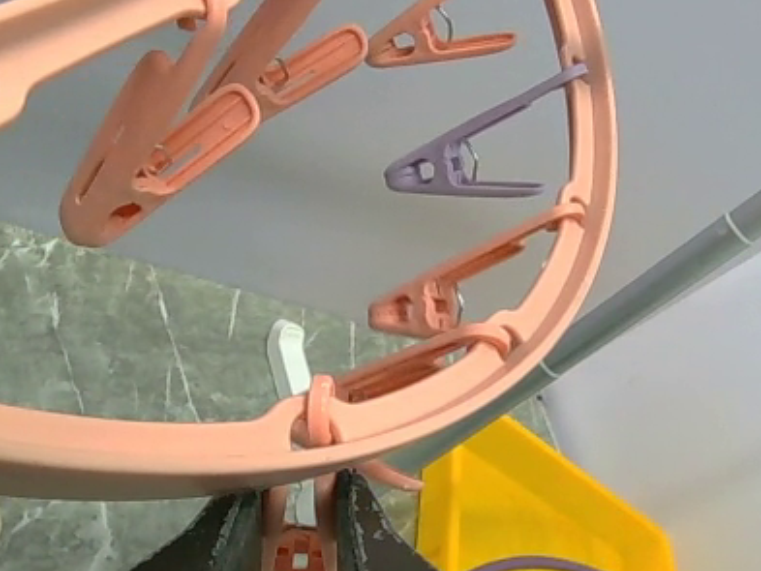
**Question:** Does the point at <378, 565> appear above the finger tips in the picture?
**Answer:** no

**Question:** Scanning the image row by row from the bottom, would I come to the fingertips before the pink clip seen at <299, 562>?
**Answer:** no

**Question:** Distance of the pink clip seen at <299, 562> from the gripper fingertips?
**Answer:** 0.017 meters

